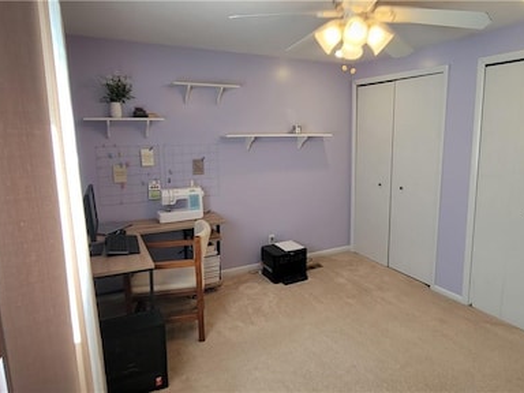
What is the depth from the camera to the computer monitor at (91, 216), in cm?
250.8
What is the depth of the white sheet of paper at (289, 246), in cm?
389.1
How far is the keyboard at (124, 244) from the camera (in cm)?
256.7
